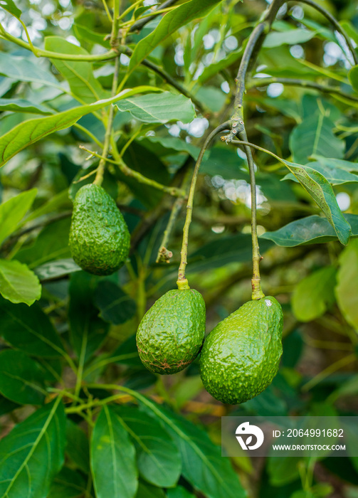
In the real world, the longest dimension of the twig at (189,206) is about 151 mm.
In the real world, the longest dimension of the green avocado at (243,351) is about 100 mm.
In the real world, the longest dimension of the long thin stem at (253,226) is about 155 mm.
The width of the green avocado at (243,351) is 66 mm.
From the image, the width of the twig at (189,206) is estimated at 5 mm.
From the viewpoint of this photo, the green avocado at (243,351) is 452 mm away.
